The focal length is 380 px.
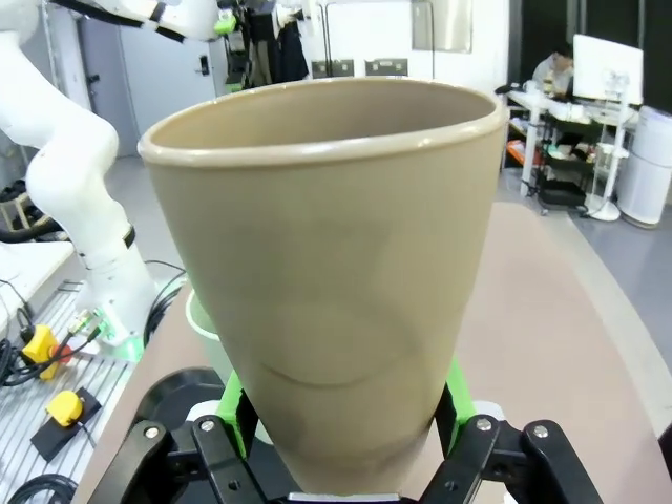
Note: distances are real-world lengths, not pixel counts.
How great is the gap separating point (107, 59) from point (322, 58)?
8.618ft

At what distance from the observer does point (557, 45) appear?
3.121 m

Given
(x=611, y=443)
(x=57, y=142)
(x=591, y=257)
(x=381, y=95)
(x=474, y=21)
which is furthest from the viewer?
(x=474, y=21)

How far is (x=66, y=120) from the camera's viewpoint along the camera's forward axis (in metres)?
0.453

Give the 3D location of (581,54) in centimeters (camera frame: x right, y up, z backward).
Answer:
(155.4, 135.4, -179.6)

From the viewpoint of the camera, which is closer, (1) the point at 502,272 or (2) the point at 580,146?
(1) the point at 502,272

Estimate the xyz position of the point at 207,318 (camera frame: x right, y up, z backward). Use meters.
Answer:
(-0.093, -0.037, -0.260)

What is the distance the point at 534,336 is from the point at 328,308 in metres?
0.418

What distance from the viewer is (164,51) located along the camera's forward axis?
3.094 m

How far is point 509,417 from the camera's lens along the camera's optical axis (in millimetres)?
325

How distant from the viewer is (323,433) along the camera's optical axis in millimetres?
101

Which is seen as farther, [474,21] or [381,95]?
[474,21]

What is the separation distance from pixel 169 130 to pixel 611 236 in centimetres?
274.7

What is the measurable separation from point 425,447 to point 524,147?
2902 mm

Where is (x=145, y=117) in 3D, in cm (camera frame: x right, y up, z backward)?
(-205.1, 159.4, -349.1)

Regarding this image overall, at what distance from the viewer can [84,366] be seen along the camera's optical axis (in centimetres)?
59.1

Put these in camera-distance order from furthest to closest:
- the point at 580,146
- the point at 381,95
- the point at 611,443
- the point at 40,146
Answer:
1. the point at 580,146
2. the point at 40,146
3. the point at 611,443
4. the point at 381,95

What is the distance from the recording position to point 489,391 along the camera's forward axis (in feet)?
1.162

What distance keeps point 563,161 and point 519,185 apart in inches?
24.31

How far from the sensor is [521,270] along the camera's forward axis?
1.679ft

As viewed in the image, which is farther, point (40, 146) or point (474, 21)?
point (474, 21)

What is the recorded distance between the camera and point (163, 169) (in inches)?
2.52

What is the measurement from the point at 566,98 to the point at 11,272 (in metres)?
3.419
